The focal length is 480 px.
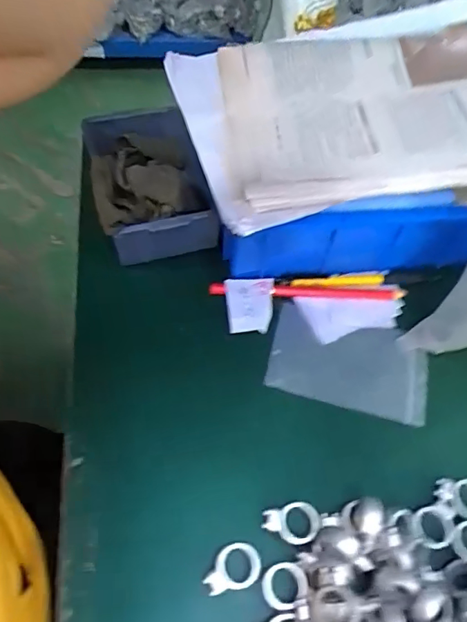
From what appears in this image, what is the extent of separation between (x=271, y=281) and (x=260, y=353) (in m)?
0.070

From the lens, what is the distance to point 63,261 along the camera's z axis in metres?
1.480

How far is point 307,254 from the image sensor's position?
40.0 cm

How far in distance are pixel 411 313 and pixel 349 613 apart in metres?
0.236

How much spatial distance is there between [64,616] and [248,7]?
2536 mm

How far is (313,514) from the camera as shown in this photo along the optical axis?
32.0 cm

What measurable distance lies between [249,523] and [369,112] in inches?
12.89

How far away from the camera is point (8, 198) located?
1.634m

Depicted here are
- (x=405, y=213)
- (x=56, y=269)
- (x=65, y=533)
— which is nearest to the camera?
(x=65, y=533)

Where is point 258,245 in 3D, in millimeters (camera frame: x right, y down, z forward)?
(20, -52, 382)

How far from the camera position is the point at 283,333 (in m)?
0.402

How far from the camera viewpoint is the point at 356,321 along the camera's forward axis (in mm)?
414

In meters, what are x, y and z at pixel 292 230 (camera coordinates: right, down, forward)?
(0.045, -0.061, 0.364)

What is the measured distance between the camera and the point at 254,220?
338 millimetres

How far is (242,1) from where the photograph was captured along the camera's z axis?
2262 mm

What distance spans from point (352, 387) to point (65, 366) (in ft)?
3.147

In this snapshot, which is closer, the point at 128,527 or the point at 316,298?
the point at 128,527

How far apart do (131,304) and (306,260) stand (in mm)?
159

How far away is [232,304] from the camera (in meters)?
0.409

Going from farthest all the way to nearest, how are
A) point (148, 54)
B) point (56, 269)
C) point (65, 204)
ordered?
1. point (148, 54)
2. point (65, 204)
3. point (56, 269)

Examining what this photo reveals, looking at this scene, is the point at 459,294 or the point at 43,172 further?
the point at 43,172

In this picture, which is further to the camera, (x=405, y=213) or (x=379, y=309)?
(x=379, y=309)

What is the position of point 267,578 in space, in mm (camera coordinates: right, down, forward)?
(21, 167, 300)
